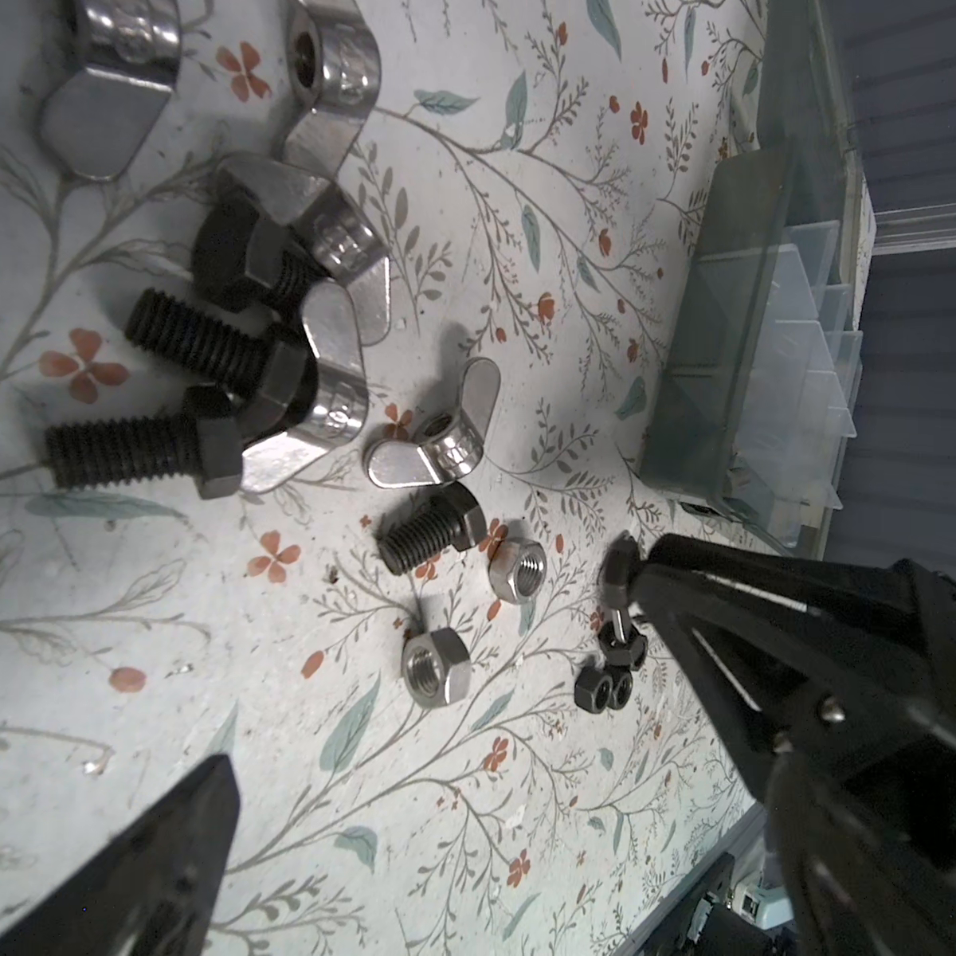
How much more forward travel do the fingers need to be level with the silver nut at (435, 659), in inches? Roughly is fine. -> roughly 3 inches
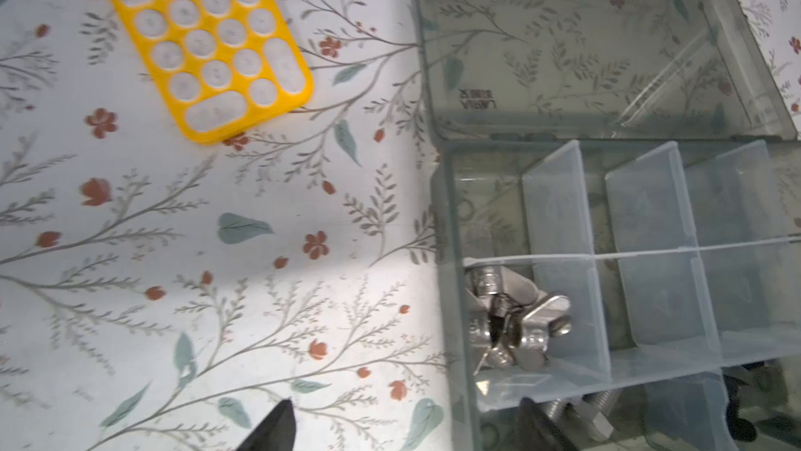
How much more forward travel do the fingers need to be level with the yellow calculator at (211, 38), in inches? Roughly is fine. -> roughly 6 inches
